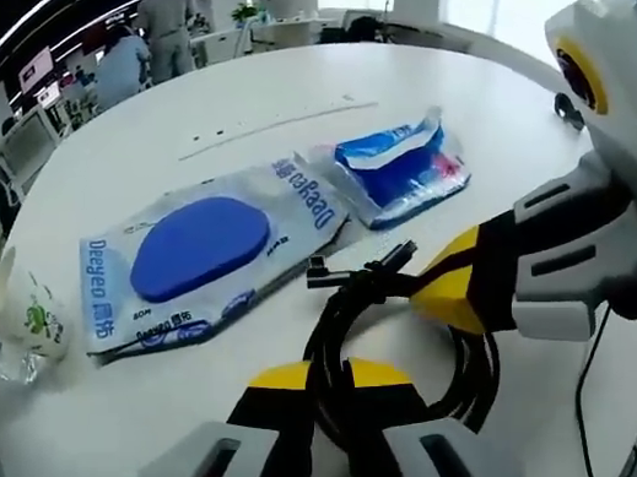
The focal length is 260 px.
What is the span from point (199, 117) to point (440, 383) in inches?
17.41

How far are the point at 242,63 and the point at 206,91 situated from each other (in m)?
0.251

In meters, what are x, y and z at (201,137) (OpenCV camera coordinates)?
(-0.152, -0.134, 0.300)

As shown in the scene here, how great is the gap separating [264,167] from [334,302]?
0.139 meters

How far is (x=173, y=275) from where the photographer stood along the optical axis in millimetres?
155

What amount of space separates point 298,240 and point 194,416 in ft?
0.430

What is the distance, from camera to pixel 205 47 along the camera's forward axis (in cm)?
194.8

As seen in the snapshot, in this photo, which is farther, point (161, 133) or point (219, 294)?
point (161, 133)

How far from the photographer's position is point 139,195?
234mm

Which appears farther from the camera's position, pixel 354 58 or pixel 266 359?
pixel 354 58

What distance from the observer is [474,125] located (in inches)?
12.82

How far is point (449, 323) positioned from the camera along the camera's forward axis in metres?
0.107

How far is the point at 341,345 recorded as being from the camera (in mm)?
139

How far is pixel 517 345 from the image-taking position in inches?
5.05

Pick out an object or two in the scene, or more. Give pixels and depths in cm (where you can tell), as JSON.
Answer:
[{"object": "white table", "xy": [271, 85], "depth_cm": 42.3}, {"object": "coiled black cable", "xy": [376, 330]}, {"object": "crumpled clear plastic cup", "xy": [23, 368]}]

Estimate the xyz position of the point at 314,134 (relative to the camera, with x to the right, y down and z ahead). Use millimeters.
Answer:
(-4, -122, 287)

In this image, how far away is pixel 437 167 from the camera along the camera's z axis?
229mm

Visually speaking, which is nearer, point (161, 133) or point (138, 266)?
point (138, 266)
